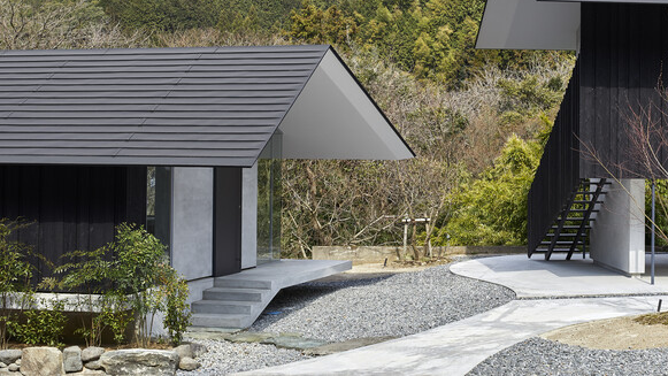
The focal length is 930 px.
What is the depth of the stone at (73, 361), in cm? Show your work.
Opposite edges: (72, 346), (72, 373)
Physical span: about 26.9 cm
Span in pixels = 373 - 346 = 27 px
Depth = focal length * physical span / span in pixels = 930 * 26.9 / 27 = 926.6 cm
